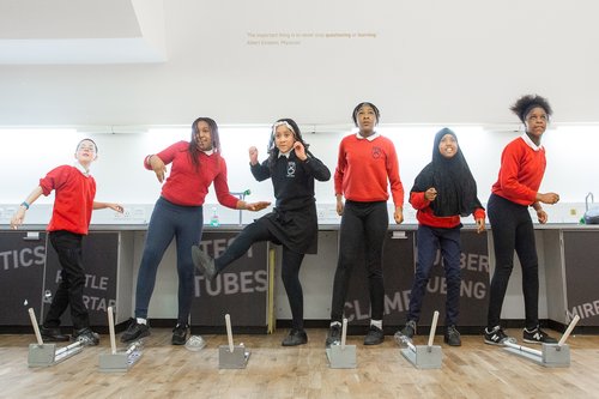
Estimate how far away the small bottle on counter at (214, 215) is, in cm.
342.7
